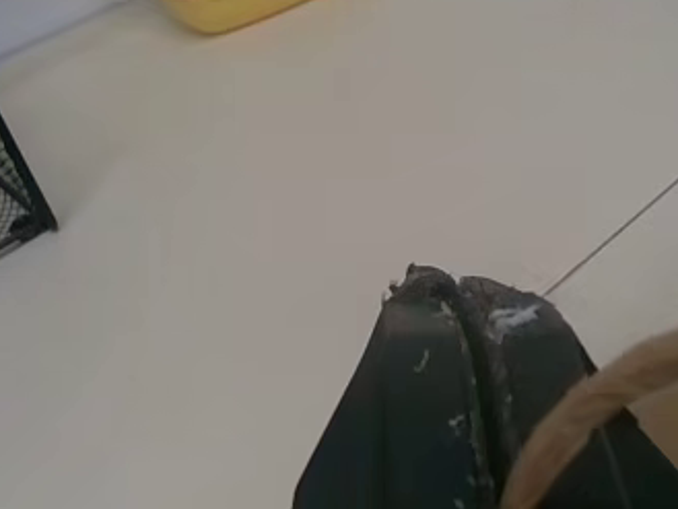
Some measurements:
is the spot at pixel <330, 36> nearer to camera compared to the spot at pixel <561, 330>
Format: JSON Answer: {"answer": false}
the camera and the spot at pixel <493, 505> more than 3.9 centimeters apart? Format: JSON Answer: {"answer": true}
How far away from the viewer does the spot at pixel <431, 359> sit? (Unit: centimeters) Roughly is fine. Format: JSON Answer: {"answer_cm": 7}
